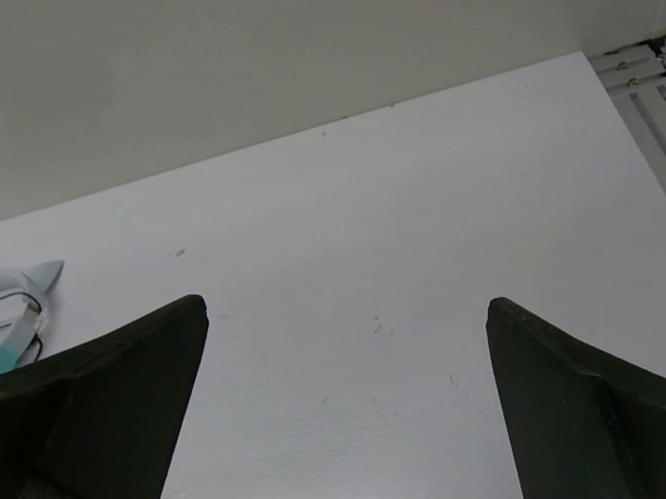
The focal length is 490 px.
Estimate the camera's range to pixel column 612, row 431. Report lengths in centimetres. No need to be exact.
Around 7 centimetres
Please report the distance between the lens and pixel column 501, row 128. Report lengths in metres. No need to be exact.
Around 0.54 metres
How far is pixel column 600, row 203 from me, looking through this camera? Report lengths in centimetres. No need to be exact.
Around 46 centimetres
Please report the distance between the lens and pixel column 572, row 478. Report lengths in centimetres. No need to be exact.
Around 9 centimetres
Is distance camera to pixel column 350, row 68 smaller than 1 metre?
Yes
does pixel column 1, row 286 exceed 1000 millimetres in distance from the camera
No
